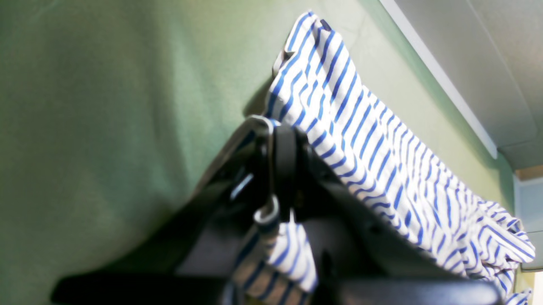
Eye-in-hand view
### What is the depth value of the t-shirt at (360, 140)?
302 mm

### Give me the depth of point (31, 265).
129 mm

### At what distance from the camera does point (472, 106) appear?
567 mm

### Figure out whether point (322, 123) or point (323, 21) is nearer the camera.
point (322, 123)

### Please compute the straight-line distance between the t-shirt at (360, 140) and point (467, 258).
263 mm

